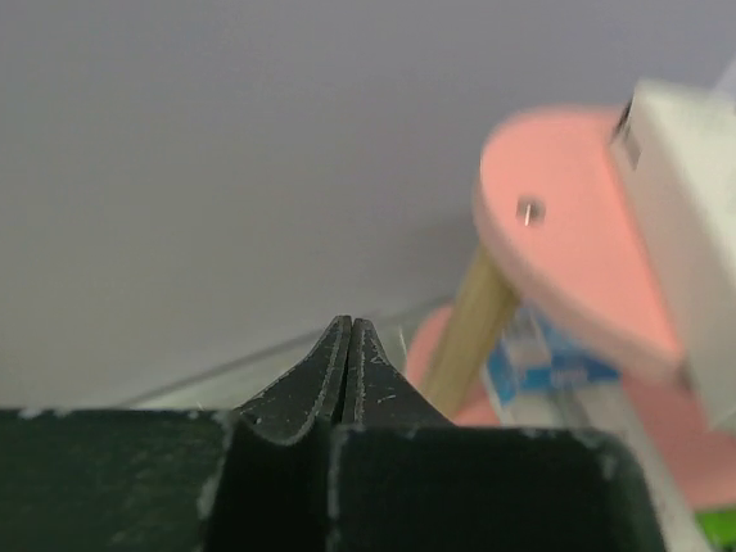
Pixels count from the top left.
Depth of the spot at pixel (594, 421) from the viewer, in cm? 35.0cm
Tell me how far into the scene the spot at pixel (710, 66) sits, measured from the camera. I need it in cm. 53.0cm
how far away is the spot at pixel (641, 68) from the camera in this shot
I need it in cm. 48.6cm
I need to know which of the spot at pixel (316, 366) and the spot at pixel (287, 417) is farther from the camera. The spot at pixel (316, 366)
For this image, determine the depth of the spot at pixel (520, 31). I need it in cm. 38.5cm
Tell me how far it is between the spot at pixel (287, 417) and the spot at pixel (520, 31). I need it in cm. 39.6cm
How far is the spot at pixel (239, 23) from where the picture was taken, in cm? 28.3cm
